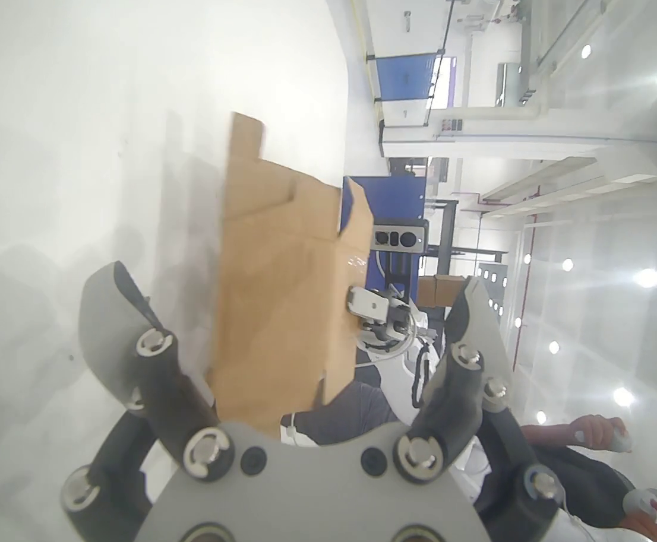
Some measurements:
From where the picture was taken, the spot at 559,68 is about 4.592 meters away.
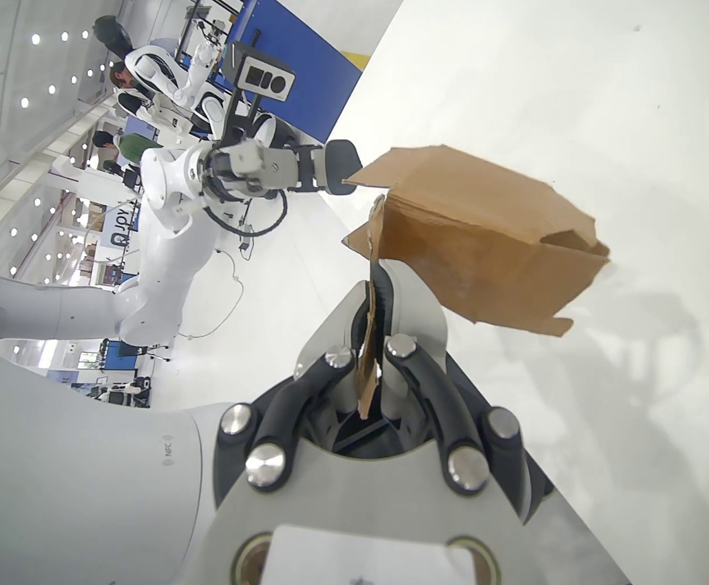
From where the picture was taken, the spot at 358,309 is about 0.104 meters away.
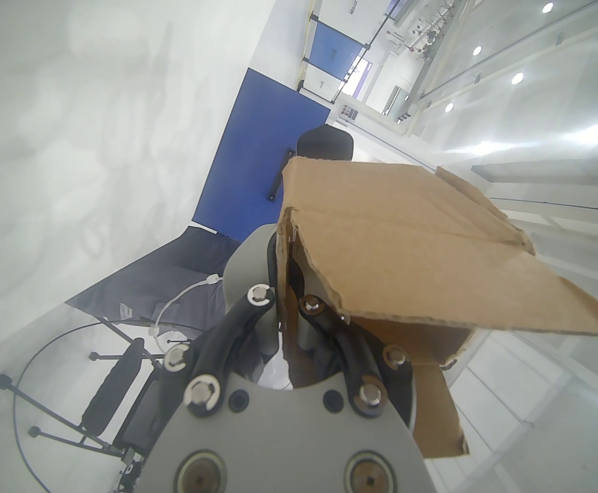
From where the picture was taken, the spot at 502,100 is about 4.141 meters away.
